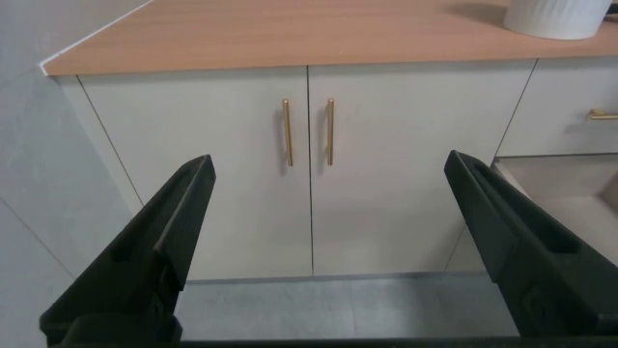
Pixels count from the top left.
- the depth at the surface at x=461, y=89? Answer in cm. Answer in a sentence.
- It's 56.9 centimeters away.
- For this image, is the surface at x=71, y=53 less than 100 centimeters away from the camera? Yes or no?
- yes
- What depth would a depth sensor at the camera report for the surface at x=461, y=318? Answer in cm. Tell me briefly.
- 95.7 centimeters or so.
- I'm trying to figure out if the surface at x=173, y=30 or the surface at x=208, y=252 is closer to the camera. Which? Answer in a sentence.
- It's the surface at x=173, y=30.
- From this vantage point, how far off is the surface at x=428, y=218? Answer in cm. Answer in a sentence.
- It's 80.6 centimeters away.
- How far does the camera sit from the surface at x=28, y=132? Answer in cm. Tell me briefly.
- Maybe 50.0 centimeters.
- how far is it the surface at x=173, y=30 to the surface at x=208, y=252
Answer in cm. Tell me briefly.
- Roughly 56.8 centimeters in a straight line.
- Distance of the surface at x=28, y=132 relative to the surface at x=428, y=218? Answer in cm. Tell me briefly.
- 83.6 centimeters
